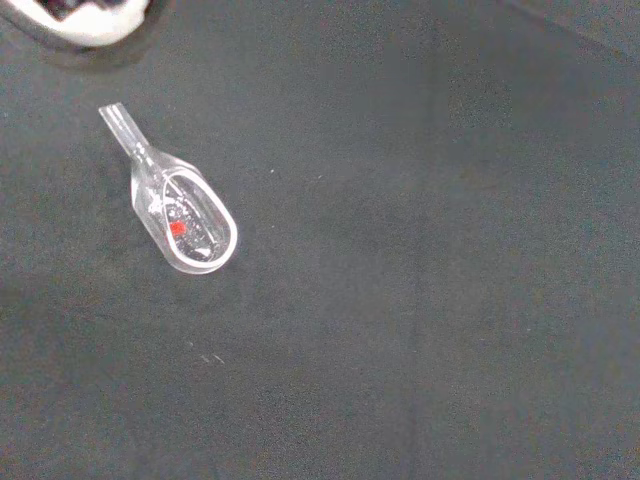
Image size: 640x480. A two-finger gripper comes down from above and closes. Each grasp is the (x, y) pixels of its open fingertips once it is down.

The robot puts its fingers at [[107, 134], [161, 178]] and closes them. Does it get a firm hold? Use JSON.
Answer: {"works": false, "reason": "too_narrow"}

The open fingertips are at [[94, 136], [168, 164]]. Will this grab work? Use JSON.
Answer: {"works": false, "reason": "finger_hits_object"}

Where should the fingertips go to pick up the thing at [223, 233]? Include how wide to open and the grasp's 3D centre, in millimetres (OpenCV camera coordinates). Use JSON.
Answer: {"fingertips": [[123, 212], [208, 179]], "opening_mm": 48, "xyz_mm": [-78, -23, 307]}

